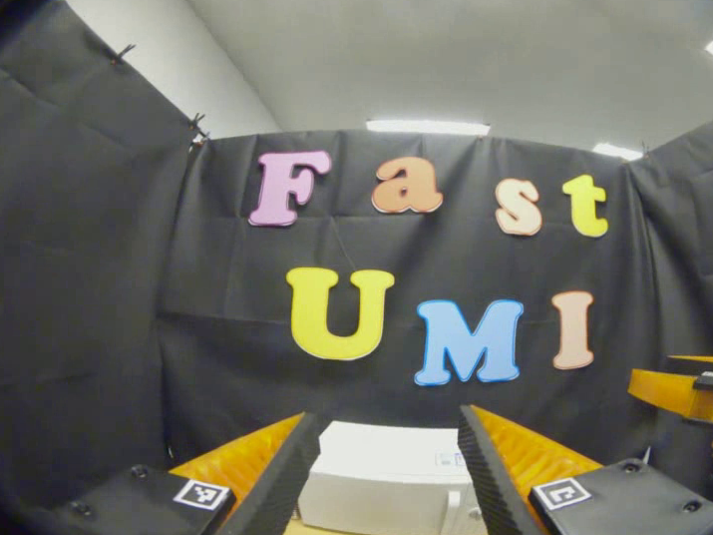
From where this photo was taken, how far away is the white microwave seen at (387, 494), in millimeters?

482 mm

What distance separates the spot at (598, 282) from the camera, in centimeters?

95.7 cm

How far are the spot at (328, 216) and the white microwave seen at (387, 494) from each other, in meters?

0.995 m

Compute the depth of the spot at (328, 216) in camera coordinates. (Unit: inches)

45.1 in

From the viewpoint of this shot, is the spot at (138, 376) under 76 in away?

Yep

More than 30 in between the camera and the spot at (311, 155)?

Yep

